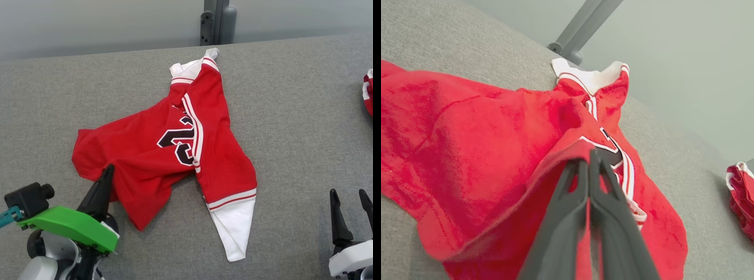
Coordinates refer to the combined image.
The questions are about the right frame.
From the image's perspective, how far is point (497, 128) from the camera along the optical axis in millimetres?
208

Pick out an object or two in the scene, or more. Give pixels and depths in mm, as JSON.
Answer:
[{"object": "garment", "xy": [439, 148], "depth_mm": 186}]

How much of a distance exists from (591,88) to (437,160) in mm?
218

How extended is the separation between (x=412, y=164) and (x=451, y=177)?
0.033m

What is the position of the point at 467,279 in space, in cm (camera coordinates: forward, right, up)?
(16.4, -6.0, -8.3)

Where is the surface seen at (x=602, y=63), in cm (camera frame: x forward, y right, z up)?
(79.0, 10.0, 21.7)

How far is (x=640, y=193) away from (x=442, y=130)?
0.616 feet

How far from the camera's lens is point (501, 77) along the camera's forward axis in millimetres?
302

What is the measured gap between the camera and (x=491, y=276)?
6.27 inches

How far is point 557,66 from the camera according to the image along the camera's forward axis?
0.388 meters

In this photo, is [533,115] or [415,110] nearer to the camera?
[415,110]

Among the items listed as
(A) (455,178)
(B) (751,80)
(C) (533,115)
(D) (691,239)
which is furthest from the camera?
(B) (751,80)

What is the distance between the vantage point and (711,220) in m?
0.424

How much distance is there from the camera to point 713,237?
1.310ft

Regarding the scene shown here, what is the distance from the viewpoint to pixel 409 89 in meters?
0.194

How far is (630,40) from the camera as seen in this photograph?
2.424ft

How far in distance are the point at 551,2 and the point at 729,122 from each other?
78.8 cm
